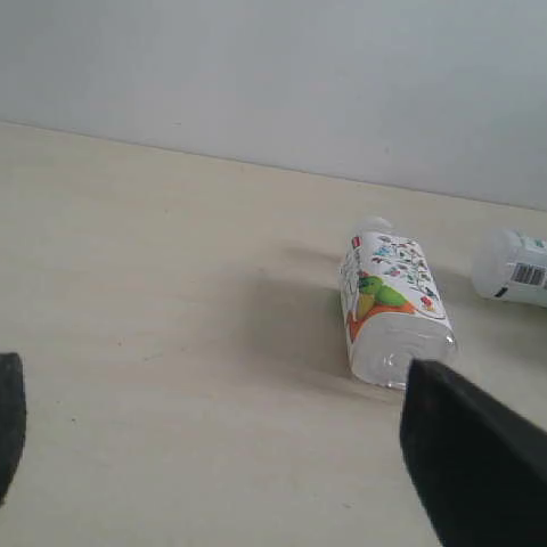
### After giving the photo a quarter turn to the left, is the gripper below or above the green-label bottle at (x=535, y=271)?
Below.

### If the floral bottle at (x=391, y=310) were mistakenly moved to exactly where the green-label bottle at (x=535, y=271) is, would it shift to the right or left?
Right.

